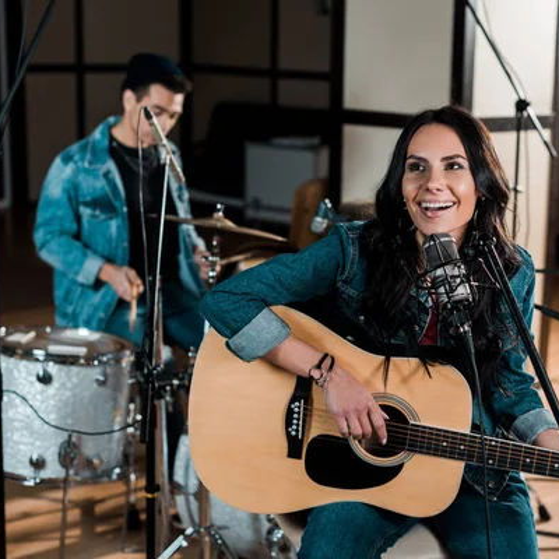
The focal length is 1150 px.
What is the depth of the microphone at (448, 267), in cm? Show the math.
Opposite edges: (431, 235), (455, 307)
Actual span across the view: about 12.5 cm
Span in pixels = sqrt((455 - 431)^2 + (307 - 235)^2) = 76 px
Distance = focal length * actual span / span in pixels = 1150 * 12.5 / 76 = 189.1 cm
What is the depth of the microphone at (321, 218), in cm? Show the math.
Opposite edges: (329, 199), (314, 234)
Actual span across the view: about 11.2 cm
Span in pixels = sqrt((329 - 314)^2 + (234 - 199)^2) = 38 px
Distance = focal length * actual span / span in pixels = 1150 * 11.2 / 38 = 338.9 cm
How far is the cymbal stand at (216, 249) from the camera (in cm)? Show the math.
Opposite edges: (219, 202), (212, 286)
Actual span across the view: about 22.8 cm
Span in pixels = sqrt((219 - 212)^2 + (286 - 202)^2) = 84 px
Distance = focal length * actual span / span in pixels = 1150 * 22.8 / 84 = 312.1 cm
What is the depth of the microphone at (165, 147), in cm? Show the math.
Opposite edges: (144, 106), (179, 181)
Actual span across the view: about 19.8 cm
Span in pixels = sqrt((179 - 144)^2 + (181 - 106)^2) = 83 px
Distance = focal length * actual span / span in pixels = 1150 * 19.8 / 83 = 274.3 cm
